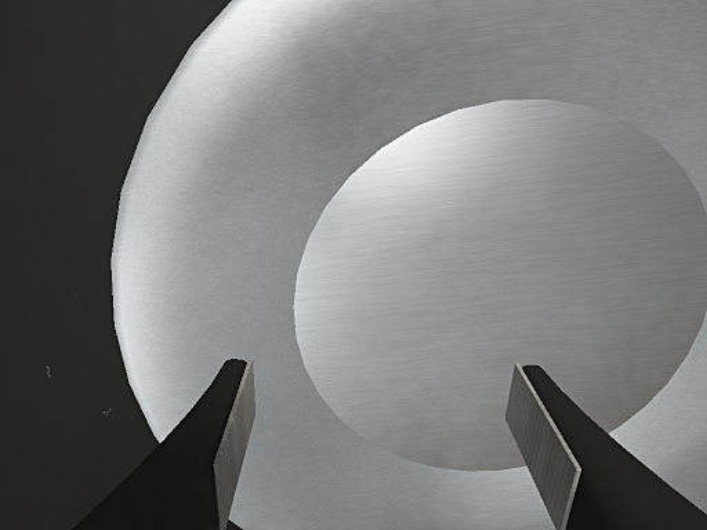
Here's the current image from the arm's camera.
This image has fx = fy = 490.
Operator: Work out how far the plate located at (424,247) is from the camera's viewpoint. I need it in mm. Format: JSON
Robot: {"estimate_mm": 154}
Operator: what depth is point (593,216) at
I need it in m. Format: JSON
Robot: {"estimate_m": 0.151}
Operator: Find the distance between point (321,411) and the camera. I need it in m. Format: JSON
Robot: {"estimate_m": 0.178}
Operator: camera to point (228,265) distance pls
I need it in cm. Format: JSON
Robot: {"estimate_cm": 14.8}
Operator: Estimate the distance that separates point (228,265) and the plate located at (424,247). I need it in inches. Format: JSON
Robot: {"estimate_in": 2.4}
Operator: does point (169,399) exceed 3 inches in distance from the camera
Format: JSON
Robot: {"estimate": true}
